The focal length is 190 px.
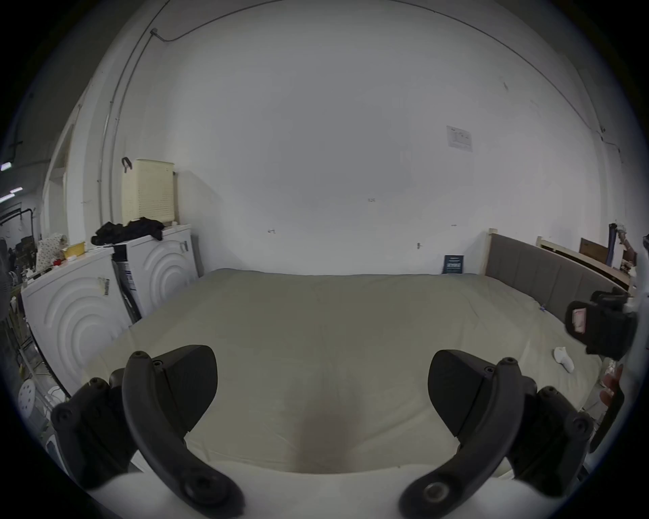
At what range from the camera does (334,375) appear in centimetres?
44.8

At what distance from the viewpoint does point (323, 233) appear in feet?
3.917

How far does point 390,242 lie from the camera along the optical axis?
1.176 m

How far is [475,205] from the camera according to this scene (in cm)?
104.9

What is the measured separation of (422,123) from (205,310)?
5.349 ft

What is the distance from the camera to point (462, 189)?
40.81 inches

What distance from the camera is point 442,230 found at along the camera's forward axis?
1.131 meters

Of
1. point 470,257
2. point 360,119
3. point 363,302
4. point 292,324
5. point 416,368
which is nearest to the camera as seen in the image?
point 416,368

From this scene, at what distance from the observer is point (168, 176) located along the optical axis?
100.8cm

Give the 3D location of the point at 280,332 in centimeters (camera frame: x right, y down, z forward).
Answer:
(-15.5, 25.1, 62.2)

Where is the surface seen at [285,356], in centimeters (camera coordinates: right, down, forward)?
(-11.6, 28.6, 51.3)

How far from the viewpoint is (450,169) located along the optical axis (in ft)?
3.318

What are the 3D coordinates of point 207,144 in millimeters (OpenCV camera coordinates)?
(-862, -854, 1066)

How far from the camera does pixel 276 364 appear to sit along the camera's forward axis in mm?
480

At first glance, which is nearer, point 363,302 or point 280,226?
point 363,302

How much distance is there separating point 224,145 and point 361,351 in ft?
4.790

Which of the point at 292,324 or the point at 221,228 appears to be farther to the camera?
the point at 221,228

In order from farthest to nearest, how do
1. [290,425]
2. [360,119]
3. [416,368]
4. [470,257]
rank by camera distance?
[470,257], [360,119], [416,368], [290,425]

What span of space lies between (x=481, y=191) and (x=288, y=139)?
4.525 ft

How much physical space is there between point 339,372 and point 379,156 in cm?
114.8

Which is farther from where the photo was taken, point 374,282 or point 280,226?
point 280,226

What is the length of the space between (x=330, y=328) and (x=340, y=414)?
33.1 centimetres

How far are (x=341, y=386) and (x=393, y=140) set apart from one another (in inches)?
50.47
